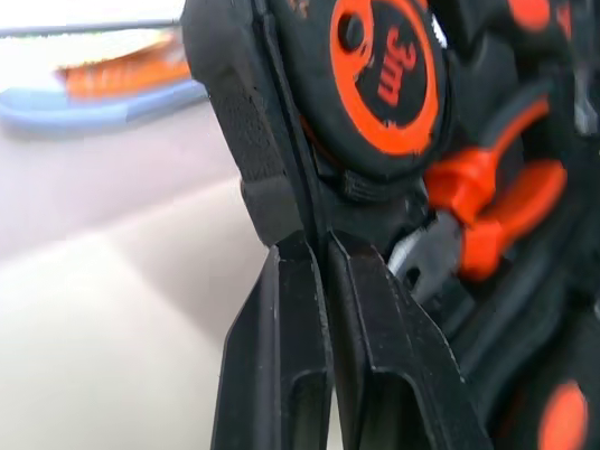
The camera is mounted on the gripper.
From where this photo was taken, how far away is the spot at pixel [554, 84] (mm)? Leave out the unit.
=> 169
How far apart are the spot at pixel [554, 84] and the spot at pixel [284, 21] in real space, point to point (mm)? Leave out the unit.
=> 126
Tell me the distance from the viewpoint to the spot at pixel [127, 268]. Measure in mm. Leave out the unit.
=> 194
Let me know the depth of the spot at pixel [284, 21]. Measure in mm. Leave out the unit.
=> 91
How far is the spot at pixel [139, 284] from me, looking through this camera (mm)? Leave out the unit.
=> 185
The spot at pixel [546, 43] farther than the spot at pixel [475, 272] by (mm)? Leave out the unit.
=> 23
